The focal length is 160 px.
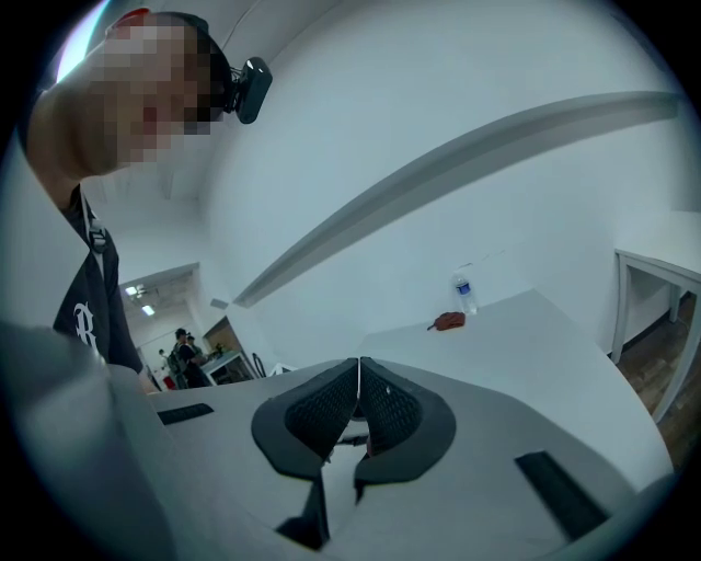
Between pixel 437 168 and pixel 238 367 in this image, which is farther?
pixel 238 367

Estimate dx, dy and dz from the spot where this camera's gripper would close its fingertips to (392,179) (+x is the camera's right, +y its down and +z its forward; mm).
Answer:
(160, -429, 466)

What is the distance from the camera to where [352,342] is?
1.011 meters

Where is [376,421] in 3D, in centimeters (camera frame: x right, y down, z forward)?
(1.4, 8.4, 7.8)

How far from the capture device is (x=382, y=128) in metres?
0.487

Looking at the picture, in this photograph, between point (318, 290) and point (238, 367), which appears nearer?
point (318, 290)

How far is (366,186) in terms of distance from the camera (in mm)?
573

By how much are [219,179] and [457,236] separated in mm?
1776

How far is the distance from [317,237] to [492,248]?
0.822 meters

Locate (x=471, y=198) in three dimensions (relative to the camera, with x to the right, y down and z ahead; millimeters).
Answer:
(472, -311, 540)

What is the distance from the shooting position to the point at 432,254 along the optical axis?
2.214 feet

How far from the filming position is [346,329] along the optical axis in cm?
100.1

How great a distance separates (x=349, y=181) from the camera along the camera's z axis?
1.948ft

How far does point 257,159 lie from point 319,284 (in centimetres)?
86.6

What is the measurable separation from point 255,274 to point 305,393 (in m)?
1.179

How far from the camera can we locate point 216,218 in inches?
48.00

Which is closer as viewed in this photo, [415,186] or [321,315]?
[415,186]

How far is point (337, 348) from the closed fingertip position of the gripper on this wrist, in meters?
1.085

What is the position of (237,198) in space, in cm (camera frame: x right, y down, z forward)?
(-82.8, -56.1, 98.3)

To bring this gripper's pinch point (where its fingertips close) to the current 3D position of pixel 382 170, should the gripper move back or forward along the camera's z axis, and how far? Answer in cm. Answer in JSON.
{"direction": "forward", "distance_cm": 42.6}

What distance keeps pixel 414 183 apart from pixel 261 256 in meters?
0.947

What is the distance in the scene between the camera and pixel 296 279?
1.085 meters

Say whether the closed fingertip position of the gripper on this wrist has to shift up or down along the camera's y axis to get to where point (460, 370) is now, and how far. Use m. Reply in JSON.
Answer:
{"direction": "down", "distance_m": 0.223}

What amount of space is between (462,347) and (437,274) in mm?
327

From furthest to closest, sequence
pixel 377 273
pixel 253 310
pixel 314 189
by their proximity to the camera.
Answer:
pixel 253 310 > pixel 377 273 > pixel 314 189

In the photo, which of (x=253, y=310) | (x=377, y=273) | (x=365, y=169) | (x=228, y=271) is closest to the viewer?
(x=365, y=169)

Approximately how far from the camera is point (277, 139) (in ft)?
2.289
